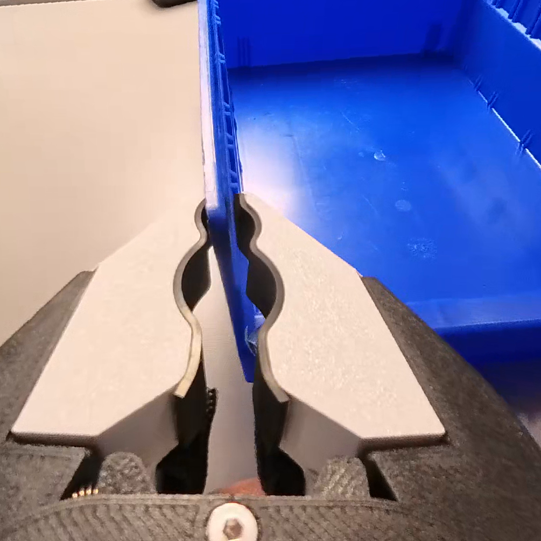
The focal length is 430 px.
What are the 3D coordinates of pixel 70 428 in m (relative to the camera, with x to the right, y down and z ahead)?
(-0.030, 0.023, 0.065)

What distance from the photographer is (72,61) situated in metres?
0.359

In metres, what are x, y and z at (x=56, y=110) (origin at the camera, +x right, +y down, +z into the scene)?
(-0.168, -0.126, 0.314)

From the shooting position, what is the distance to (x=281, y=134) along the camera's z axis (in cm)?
29.4

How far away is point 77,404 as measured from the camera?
68 mm

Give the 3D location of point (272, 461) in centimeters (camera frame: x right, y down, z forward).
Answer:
(-0.1, 7.1, 17.4)

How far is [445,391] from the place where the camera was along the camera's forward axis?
77 millimetres

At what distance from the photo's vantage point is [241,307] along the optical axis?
0.478 ft

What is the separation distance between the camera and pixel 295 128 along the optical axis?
29.8cm

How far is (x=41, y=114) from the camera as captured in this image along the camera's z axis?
1.020 feet

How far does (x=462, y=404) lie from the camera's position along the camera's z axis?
0.075 m

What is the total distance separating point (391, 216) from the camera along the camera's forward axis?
251 millimetres
